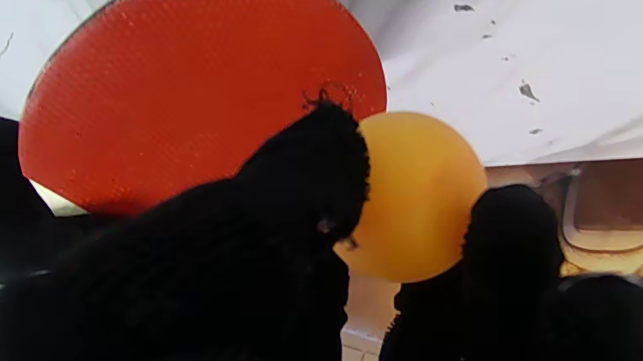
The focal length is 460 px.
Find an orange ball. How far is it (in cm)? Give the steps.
Location: (428, 177)
Opposite edges: (399, 281), (430, 117)
Apparent size = √((430 - 399)² + (281 - 117)²) = 167 px
Physical size ≈ 4.2 cm
Distance from the camera = focal length · physical size / apparent size = 460 · 4.2 / 167 = 11.6 cm
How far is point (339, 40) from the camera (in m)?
0.191
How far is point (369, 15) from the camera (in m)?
0.314
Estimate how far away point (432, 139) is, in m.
0.112
